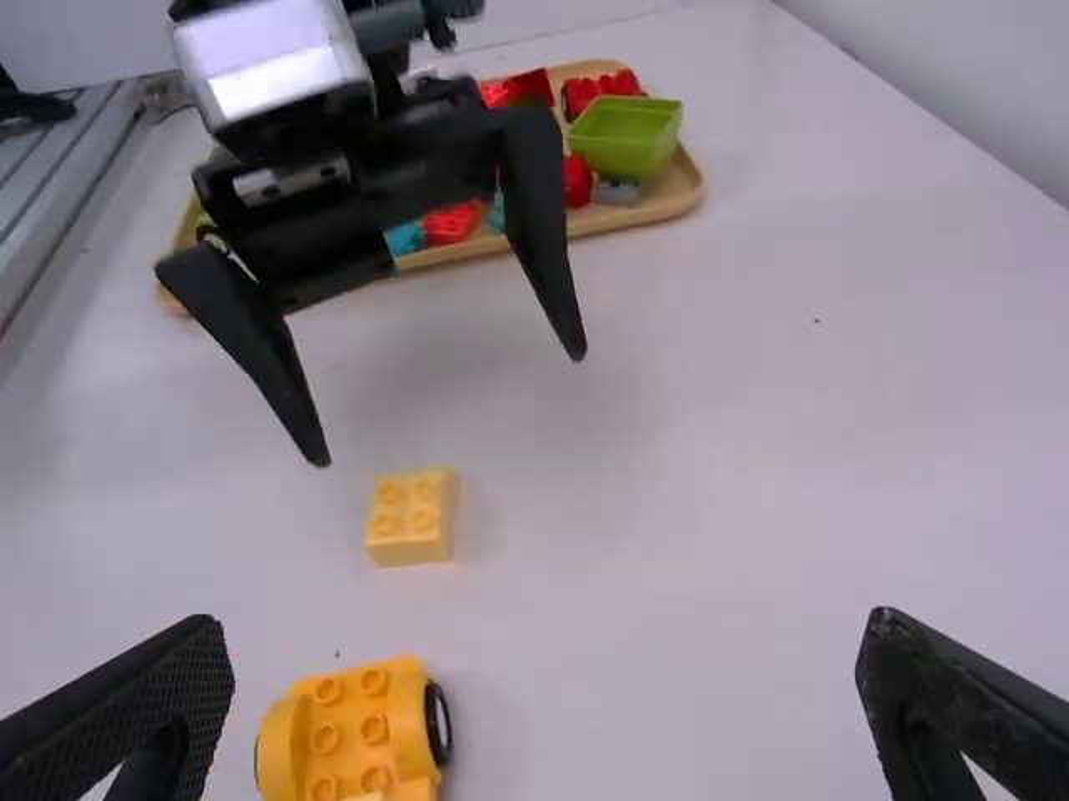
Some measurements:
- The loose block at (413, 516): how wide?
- Approximately 3.6 cm
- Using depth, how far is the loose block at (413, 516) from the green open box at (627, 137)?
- Approximately 32.0 cm
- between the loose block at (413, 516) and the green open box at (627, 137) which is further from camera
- The green open box
